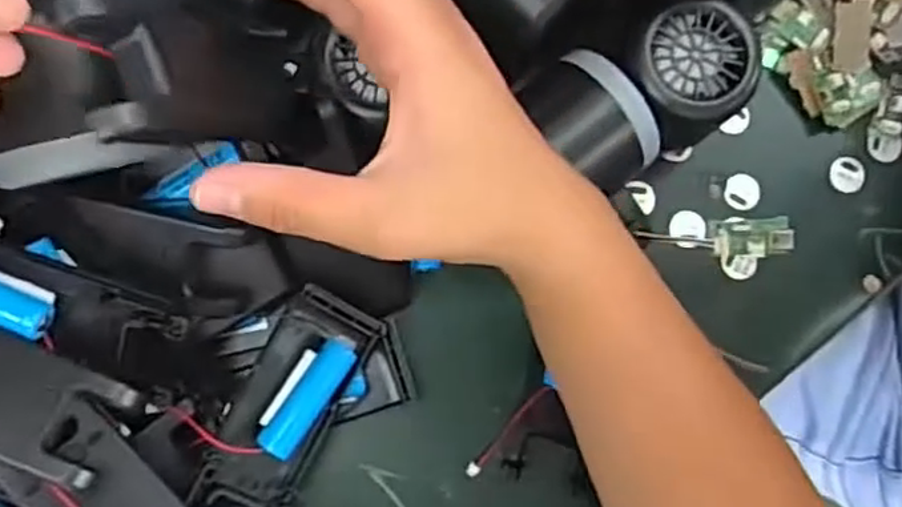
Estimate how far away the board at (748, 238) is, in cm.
31.5
